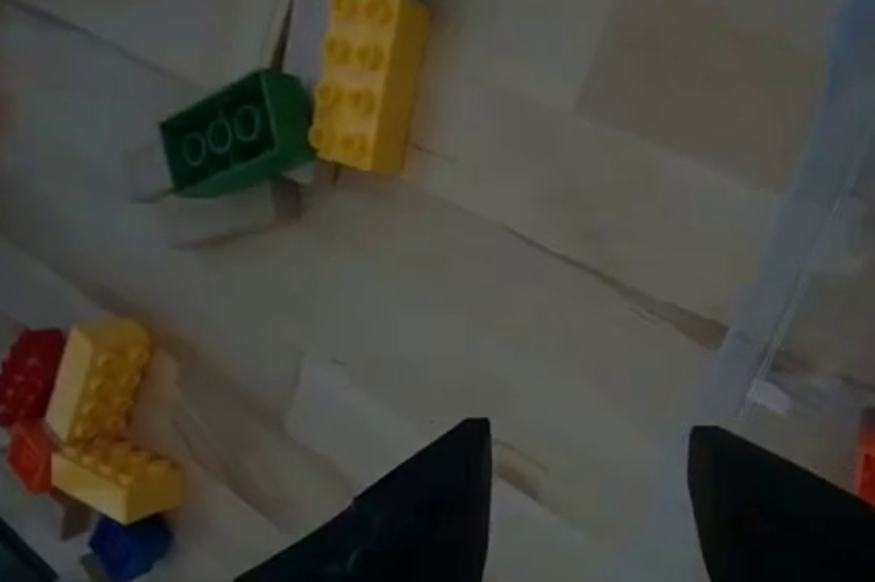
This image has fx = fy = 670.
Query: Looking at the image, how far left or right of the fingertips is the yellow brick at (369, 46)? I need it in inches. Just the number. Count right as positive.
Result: -2.8
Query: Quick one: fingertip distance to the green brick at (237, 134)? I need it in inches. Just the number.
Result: 8.5
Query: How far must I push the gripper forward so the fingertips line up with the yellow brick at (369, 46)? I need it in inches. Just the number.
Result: 6.5
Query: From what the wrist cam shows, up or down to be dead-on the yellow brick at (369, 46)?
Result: up
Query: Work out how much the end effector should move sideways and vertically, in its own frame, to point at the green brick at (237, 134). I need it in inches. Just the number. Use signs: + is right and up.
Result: -4.9, 1.4
